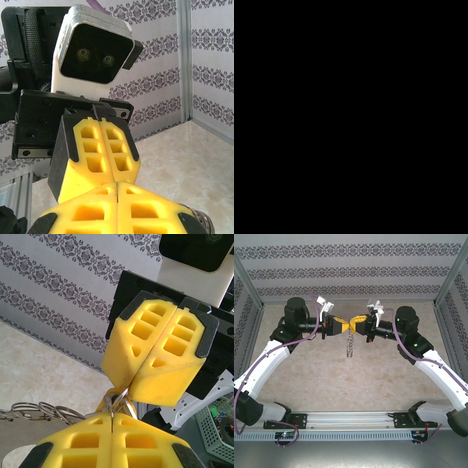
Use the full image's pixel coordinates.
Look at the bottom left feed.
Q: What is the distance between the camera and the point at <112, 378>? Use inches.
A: 4.0 in
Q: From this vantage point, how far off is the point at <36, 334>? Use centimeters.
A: 78.3 cm
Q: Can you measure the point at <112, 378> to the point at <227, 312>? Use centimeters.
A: 10.1 cm
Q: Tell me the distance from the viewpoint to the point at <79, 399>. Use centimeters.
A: 60.1 cm
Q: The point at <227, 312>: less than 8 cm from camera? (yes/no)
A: No
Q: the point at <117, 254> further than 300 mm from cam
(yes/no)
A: Yes
